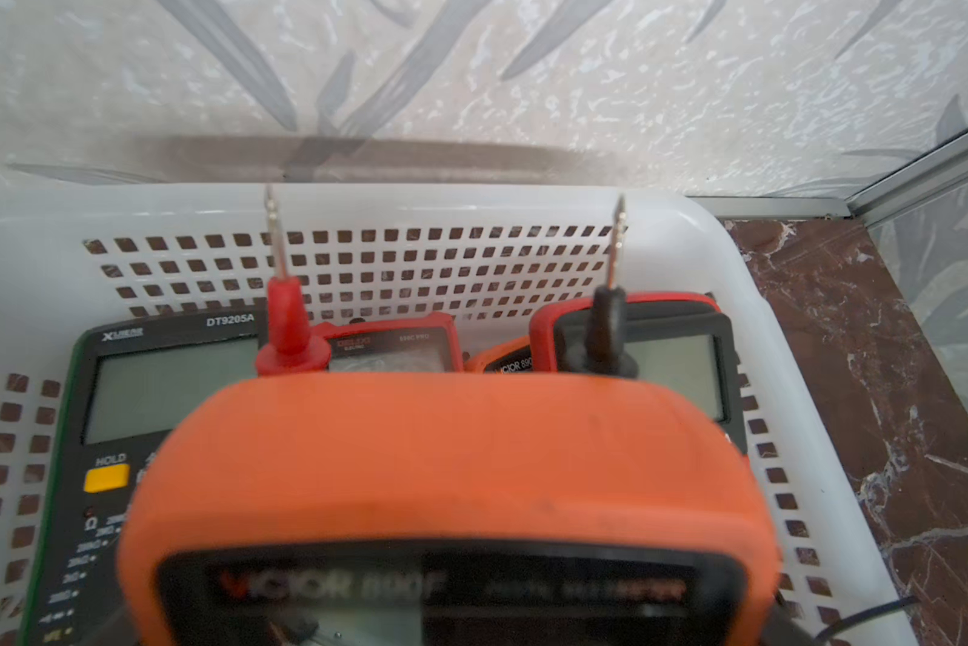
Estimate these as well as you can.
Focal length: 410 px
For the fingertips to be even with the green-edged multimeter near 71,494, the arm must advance 36 mm.
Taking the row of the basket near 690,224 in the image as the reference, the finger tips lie below it.
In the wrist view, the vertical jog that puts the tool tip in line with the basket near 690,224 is 18 mm up.
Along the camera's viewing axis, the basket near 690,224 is 220 mm out.
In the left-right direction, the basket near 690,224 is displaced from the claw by 130 mm right.
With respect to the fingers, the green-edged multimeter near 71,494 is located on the left.
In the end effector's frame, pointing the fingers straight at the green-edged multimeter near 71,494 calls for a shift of 134 mm left and 38 mm down.
